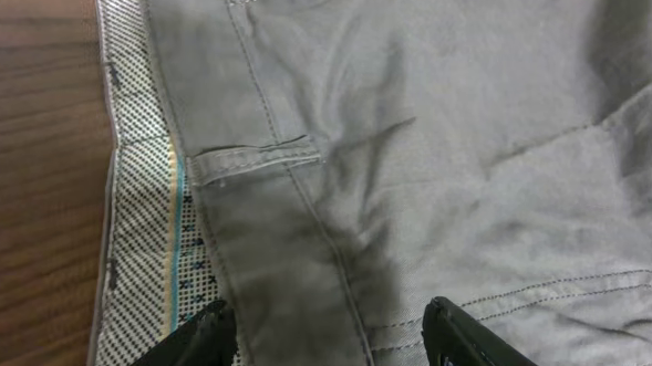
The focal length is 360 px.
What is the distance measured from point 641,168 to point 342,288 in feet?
0.608

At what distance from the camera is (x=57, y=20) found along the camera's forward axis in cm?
13.5

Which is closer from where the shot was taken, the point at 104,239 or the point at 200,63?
the point at 104,239

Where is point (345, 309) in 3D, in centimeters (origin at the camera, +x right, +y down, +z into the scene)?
(0.7, 4.2, 12.0)

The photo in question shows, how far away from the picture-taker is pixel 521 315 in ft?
0.460

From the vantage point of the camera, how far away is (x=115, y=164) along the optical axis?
4.83 inches

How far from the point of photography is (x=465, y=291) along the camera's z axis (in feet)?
0.440

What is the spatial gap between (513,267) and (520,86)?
11.5 cm

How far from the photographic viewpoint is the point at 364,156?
0.142 meters

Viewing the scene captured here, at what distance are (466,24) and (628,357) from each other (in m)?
0.180

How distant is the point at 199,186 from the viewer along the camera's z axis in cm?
12.5

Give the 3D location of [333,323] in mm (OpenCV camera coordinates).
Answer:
(3, 46, 117)

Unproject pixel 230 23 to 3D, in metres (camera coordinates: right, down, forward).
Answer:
(-0.039, -0.065, 0.148)

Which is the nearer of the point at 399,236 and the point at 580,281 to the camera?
the point at 399,236

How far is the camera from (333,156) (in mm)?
141

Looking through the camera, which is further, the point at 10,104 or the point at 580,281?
the point at 580,281

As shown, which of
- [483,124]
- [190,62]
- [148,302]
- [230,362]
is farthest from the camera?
[483,124]

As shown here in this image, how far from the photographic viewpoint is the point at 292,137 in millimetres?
141

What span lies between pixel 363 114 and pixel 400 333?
0.277ft

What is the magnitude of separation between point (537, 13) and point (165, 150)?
25.8 cm

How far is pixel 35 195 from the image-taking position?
0.371 ft

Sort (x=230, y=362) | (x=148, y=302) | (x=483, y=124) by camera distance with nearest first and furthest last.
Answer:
(x=230, y=362) → (x=148, y=302) → (x=483, y=124)

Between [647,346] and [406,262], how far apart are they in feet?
0.401
